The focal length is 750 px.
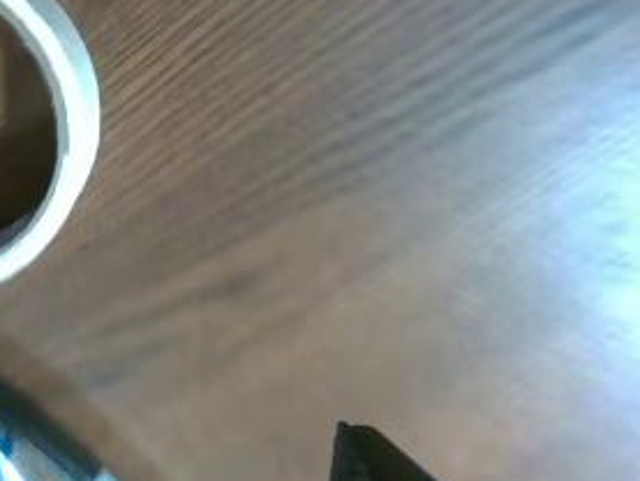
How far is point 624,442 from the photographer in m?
0.258

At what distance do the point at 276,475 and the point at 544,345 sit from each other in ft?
0.297

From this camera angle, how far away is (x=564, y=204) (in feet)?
0.737

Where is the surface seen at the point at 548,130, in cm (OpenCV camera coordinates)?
(5.9, -3.0, 21.6)

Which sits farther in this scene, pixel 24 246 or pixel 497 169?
pixel 497 169

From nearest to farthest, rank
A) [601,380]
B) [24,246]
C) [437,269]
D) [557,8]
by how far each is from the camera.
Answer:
[24,246] → [557,8] → [437,269] → [601,380]

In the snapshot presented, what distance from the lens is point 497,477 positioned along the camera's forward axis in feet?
0.846

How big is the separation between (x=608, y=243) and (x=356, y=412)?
0.087m

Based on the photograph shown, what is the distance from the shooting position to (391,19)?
0.653 feet

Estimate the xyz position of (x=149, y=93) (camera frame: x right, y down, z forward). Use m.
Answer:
(-0.046, -0.040, 0.197)

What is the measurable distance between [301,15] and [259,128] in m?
0.032

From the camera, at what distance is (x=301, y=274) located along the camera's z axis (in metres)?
0.223

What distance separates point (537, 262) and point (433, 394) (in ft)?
0.165

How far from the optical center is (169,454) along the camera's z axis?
24.1 cm

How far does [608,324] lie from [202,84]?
0.448ft

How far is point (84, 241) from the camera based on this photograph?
0.691 feet

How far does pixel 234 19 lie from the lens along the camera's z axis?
0.633 feet

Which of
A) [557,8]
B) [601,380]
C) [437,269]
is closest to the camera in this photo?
[557,8]

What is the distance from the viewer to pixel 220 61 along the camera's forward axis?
197mm

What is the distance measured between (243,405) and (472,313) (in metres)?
0.073

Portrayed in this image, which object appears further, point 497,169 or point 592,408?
point 592,408

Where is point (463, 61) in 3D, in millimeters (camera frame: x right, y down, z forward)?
(36, -47, 206)

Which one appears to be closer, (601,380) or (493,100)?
(493,100)
